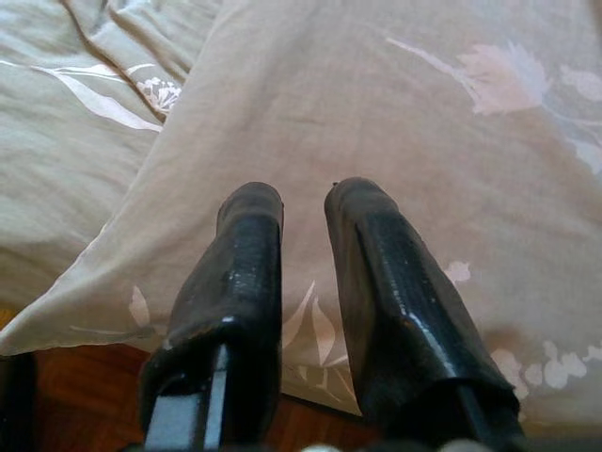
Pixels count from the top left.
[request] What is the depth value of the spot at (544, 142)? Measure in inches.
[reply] I'd say 8.0in.
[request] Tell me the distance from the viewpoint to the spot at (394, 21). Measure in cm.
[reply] 21.0cm or so.
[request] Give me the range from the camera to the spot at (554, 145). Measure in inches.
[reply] The spot at (554, 145) sits about 8.0in away.
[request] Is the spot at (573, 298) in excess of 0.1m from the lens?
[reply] Yep
